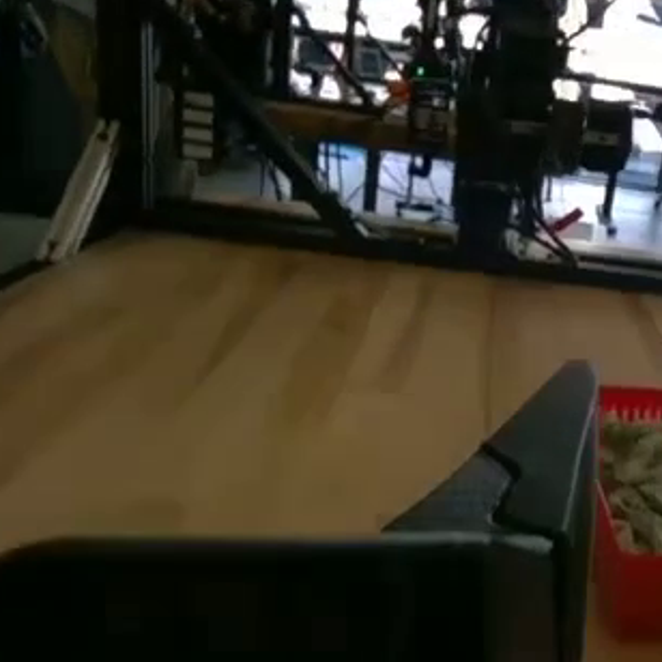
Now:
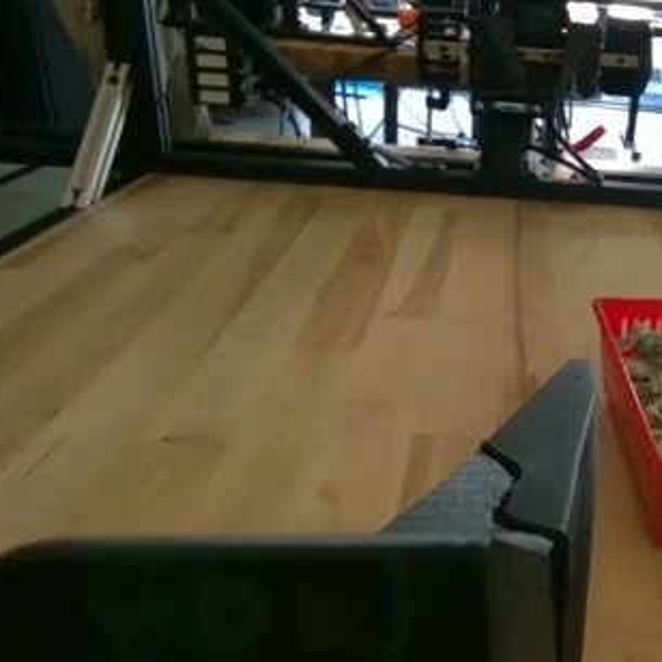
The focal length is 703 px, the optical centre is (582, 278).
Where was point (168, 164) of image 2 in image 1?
[147, 219]
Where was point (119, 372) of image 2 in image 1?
[82, 434]
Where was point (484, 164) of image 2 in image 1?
[462, 239]
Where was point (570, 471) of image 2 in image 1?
on the gripper
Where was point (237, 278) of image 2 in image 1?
[210, 341]
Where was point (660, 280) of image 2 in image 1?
[629, 364]
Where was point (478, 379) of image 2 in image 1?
[445, 457]
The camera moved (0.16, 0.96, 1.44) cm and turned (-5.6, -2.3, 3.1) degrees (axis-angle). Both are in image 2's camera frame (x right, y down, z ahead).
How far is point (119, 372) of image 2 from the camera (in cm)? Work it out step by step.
Same point in image 1: (82, 434)
Lens distortion: too large to triangulate
Depth ~ 38.6 cm
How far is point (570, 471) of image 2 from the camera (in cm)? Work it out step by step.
Same point in image 1: it moves with the camera, so can't triangulate
Depth ~ 7.0 cm
